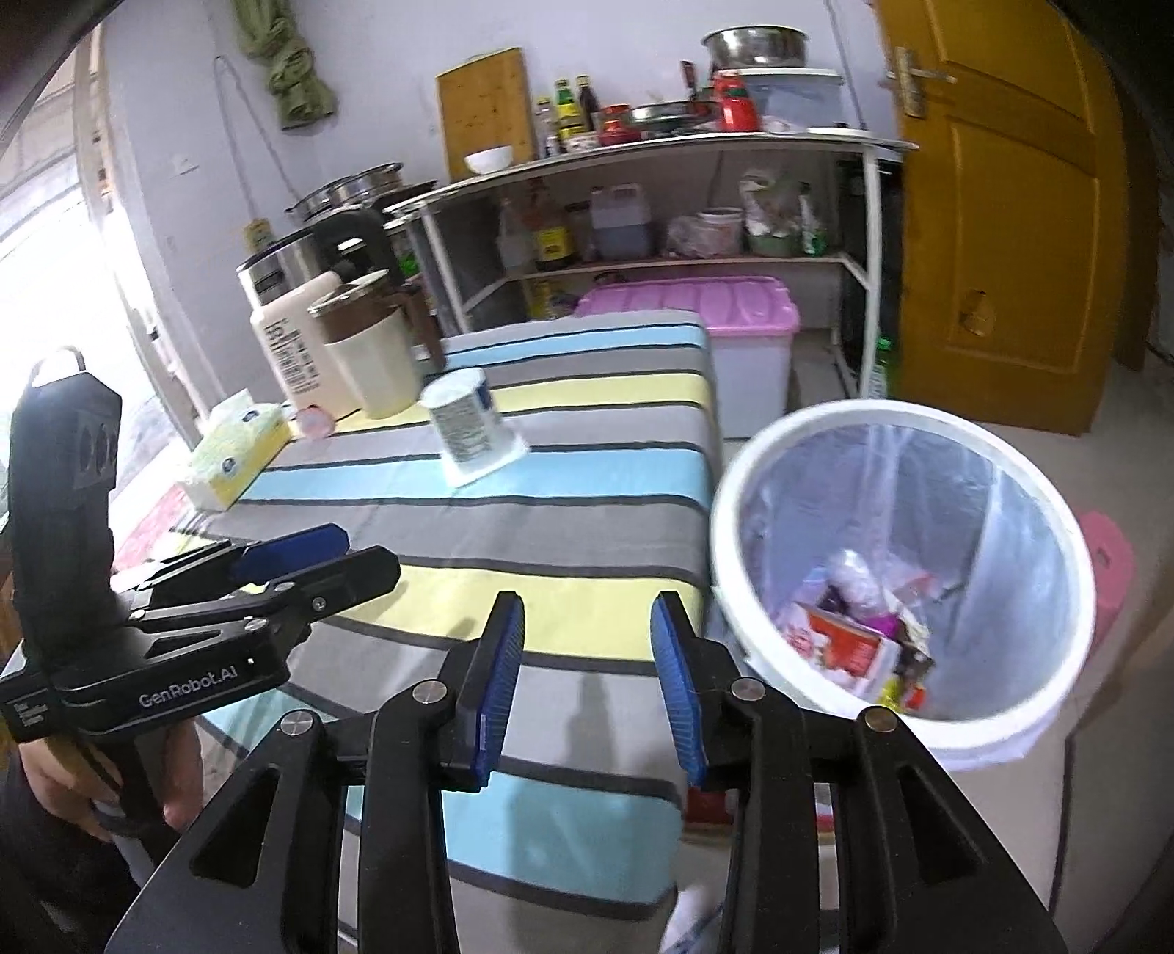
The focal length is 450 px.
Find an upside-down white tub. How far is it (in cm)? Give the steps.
Location: (467, 422)
Edge pixels: (442, 375), (491, 473)
Span in pixels = √((491 − 442)² + (473 − 375)²) = 110 px
Physical span ≈ 7.8 cm
Distance from the camera = focal length × physical span / span in pixels = 450 × 7.8 / 110 = 31.9 cm
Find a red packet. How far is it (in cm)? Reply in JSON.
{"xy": [844, 638], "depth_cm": 21.8}
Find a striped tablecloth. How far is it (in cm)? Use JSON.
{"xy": [588, 528], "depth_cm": 25.2}
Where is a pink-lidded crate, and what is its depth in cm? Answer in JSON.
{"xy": [734, 308], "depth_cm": 91.4}
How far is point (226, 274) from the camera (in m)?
0.976
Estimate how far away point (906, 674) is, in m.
0.198
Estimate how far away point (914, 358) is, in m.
0.898
